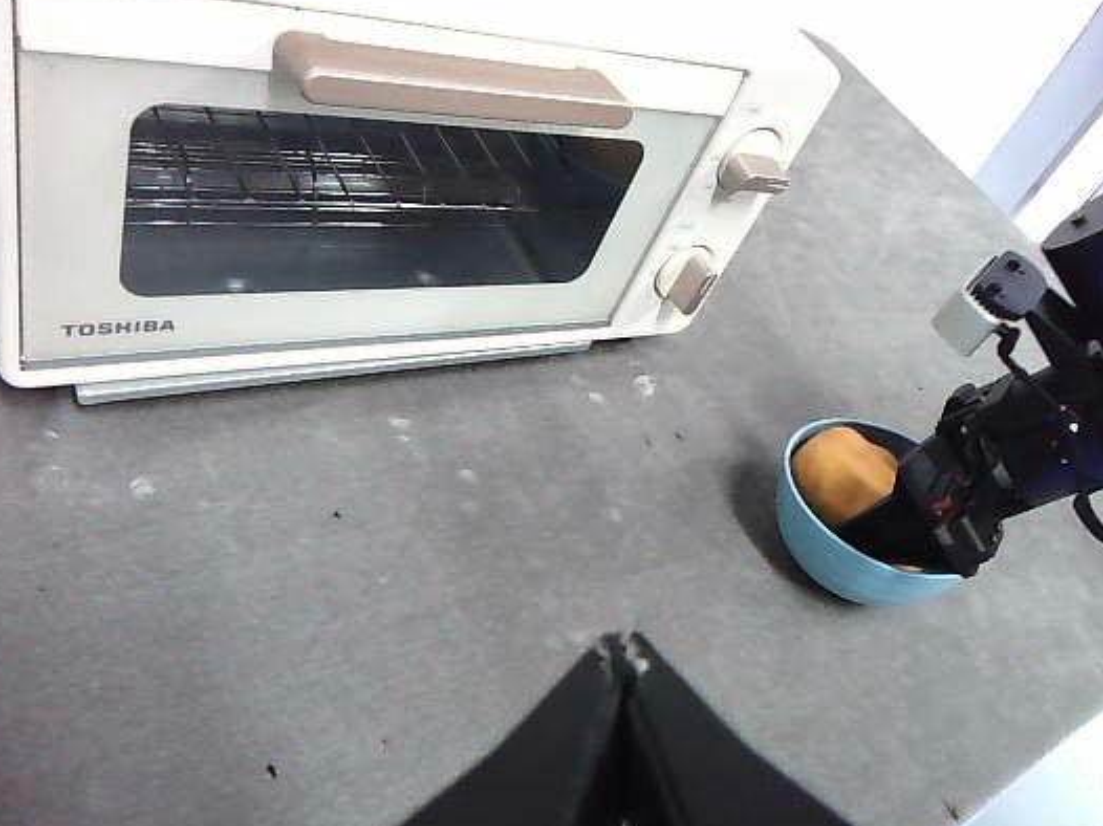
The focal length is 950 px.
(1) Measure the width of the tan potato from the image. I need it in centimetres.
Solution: 5.0
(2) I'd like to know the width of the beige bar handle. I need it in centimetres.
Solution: 2.1
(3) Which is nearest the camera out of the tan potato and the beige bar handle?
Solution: beige bar handle
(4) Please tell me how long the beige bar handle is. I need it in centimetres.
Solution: 13.6
